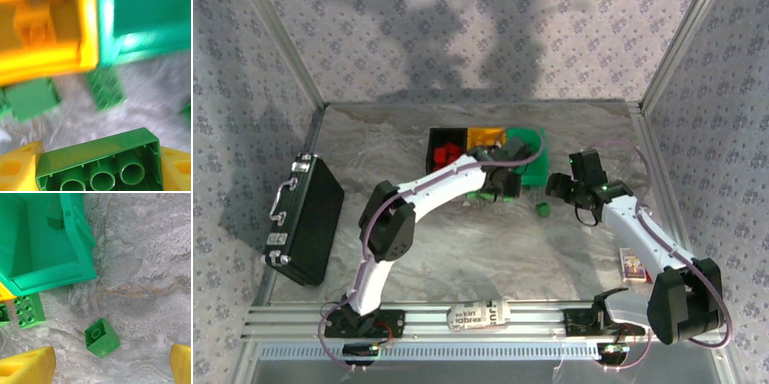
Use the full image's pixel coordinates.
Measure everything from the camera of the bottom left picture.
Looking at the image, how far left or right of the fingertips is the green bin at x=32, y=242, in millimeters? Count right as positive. -128
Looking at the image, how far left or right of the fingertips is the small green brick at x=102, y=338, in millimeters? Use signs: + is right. -10
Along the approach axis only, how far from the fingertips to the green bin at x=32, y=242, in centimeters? 20.2
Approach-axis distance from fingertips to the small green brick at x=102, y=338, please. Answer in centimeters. 7.6
